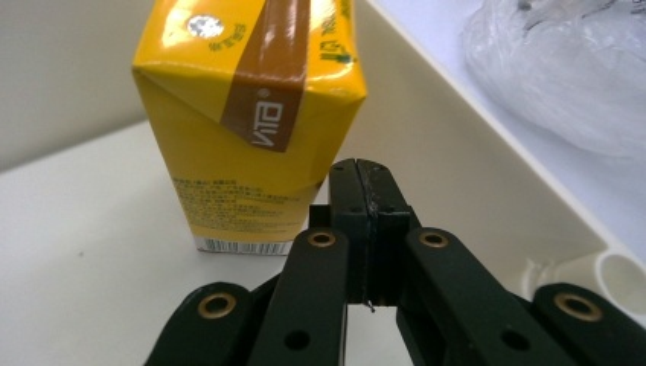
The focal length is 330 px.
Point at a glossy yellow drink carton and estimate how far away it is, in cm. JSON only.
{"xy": [252, 121], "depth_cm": 6.4}
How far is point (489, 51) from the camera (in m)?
0.223
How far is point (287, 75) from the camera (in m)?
0.057
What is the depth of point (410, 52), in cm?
11.5
